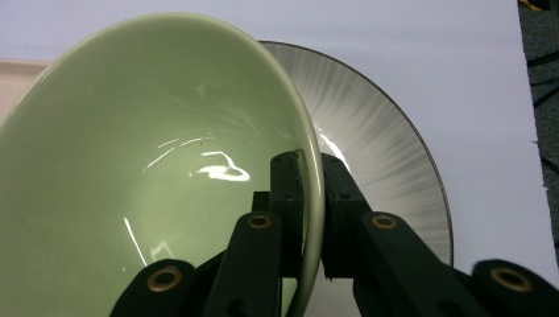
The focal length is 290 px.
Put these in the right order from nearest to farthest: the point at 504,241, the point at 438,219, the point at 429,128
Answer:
1. the point at 438,219
2. the point at 504,241
3. the point at 429,128

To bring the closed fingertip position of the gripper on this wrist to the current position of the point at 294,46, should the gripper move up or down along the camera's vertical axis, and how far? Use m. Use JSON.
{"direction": "up", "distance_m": 0.063}

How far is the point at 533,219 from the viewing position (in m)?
0.135

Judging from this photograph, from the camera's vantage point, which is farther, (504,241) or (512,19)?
(512,19)

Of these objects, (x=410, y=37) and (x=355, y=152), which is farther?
(x=410, y=37)

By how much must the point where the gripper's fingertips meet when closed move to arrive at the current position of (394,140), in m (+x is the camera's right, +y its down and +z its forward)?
(0.043, -0.014, 0.016)

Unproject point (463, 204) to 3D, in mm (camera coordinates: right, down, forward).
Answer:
(91, 23, 140)

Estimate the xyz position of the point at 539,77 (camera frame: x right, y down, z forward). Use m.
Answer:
(0.790, -0.245, 0.863)

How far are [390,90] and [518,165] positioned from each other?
7.4 centimetres

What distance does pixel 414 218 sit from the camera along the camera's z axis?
12.1cm

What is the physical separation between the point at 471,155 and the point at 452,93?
0.121 feet

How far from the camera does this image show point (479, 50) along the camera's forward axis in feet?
0.544

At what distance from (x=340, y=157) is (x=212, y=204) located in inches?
2.67

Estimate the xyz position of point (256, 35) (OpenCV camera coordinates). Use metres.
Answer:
(-0.015, -0.080, 0.186)

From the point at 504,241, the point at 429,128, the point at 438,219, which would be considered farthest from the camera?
the point at 429,128

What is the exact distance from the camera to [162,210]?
12.8 centimetres

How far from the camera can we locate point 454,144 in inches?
5.89

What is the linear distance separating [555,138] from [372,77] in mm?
938

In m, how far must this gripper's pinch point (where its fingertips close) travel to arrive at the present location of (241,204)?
0.032

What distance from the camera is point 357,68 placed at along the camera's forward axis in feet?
0.559

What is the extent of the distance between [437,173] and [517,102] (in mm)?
84

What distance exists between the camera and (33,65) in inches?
7.31

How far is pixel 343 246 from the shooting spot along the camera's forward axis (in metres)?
0.072

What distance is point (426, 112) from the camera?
0.516 ft

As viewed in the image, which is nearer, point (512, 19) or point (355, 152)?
point (355, 152)

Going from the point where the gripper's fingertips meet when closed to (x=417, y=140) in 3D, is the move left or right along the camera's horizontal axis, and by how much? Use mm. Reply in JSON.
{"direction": "right", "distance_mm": 49}

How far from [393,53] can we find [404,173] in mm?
84
